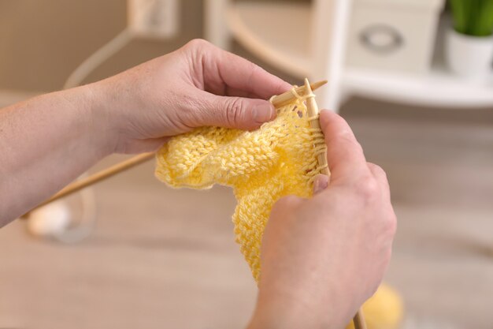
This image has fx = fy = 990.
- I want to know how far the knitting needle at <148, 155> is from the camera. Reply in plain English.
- Looking through the camera, the knitting needle at <148, 155> is about 793 mm away.
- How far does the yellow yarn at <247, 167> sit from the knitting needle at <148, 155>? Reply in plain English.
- A string stretched from the knitting needle at <148, 155> to the yellow yarn at <247, 167> would measure 96 mm.
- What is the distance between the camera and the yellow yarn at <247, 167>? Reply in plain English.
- The camera's distance to the yellow yarn at <247, 167> comes out to 740 mm.
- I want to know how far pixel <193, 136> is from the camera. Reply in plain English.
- The camera is separated from pixel <193, 136> by 773 mm.
